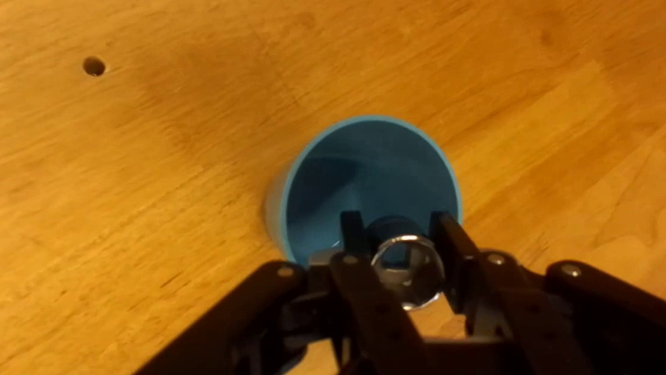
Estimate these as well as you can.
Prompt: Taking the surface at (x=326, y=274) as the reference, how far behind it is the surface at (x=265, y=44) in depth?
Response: The front-to-back separation from the surface at (x=326, y=274) back to the surface at (x=265, y=44) is 105 mm.

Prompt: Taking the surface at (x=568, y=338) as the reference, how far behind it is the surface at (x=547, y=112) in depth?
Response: The front-to-back separation from the surface at (x=568, y=338) back to the surface at (x=547, y=112) is 206 mm.

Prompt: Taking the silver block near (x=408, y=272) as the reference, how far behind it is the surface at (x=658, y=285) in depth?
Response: The front-to-back separation from the silver block near (x=408, y=272) back to the surface at (x=658, y=285) is 167 mm.

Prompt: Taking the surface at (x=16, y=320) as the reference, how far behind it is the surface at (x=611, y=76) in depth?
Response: The front-to-back separation from the surface at (x=16, y=320) back to the surface at (x=611, y=76) is 121 mm.

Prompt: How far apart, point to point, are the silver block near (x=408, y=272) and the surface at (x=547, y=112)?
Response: Straight-line distance, the silver block near (x=408, y=272) to the surface at (x=547, y=112): 196 mm.

